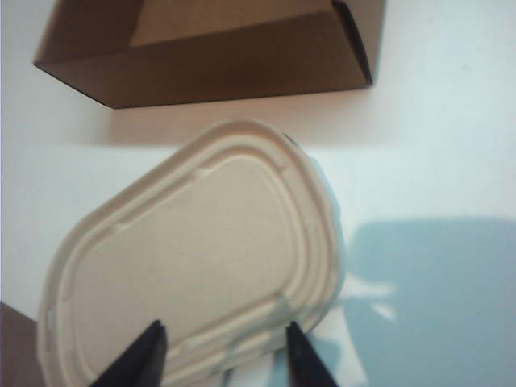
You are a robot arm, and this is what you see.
how far is the hand from the lid at pixel 218,246 at the finger tips
=> 113 millimeters
How far in the gripper's pointing direction does the box at pixel 130,52 lie beyond the fingertips?
=> 145 millimeters
by how far is the box at pixel 130,52 above or below the gripper axis in the wrist cam image
=> 42 millimeters up
Left or right of the gripper: the box at pixel 130,52?
=> Left
